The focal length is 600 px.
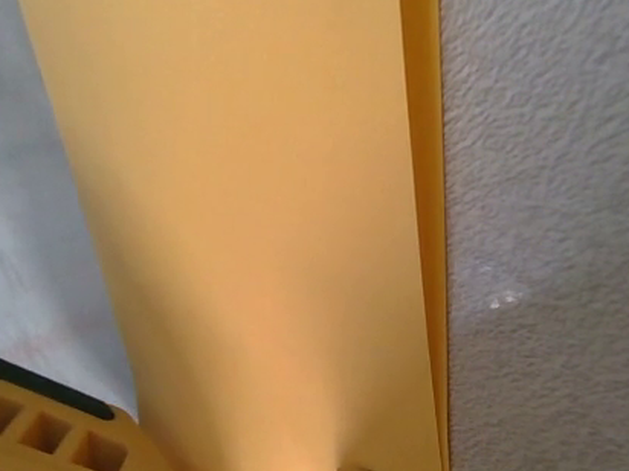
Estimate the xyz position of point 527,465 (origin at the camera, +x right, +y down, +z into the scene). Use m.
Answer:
(0.023, 0.024, 0.061)

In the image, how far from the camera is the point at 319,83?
0.064 m

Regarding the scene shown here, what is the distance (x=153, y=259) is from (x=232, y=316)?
1.05 inches

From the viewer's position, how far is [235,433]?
114mm

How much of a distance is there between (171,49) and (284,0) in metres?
0.027

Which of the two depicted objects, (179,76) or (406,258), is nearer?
(406,258)

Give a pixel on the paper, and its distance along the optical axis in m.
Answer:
(255, 194), 0.081 m

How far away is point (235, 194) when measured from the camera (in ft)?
0.279

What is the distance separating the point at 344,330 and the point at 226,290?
0.028 meters

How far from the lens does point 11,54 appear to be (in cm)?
13.9

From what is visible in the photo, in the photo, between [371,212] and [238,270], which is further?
[238,270]

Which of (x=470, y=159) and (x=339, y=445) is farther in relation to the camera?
(x=339, y=445)

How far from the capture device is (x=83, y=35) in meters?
0.106

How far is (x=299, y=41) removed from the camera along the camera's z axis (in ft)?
0.212

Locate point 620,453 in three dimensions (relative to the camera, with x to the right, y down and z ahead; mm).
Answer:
(28, 20, 52)

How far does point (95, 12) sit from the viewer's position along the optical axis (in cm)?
9.9

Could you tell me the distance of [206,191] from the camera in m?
0.091
